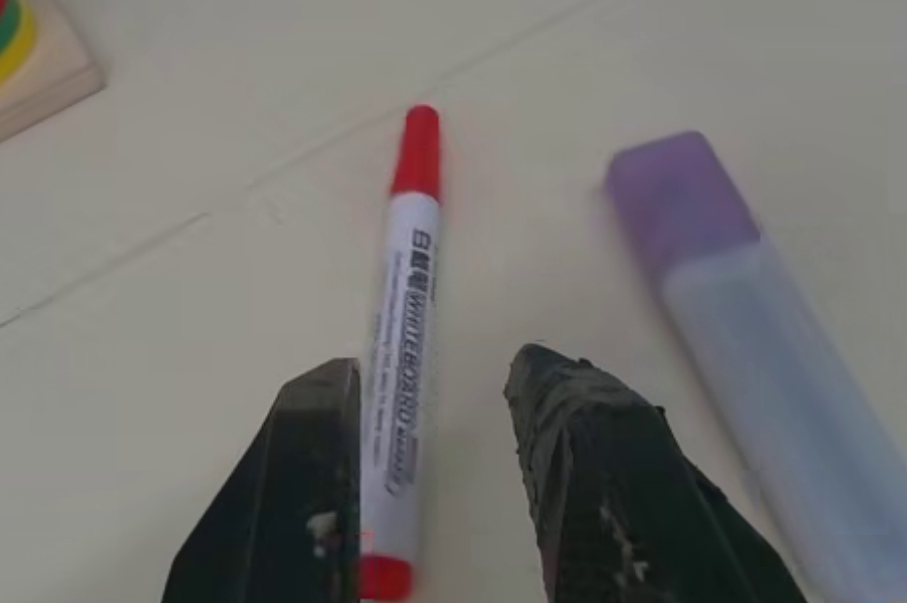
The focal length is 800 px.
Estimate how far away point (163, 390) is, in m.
0.203
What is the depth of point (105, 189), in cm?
24.1
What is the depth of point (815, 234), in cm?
19.8
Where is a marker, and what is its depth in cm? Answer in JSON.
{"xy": [403, 328], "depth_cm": 18.6}
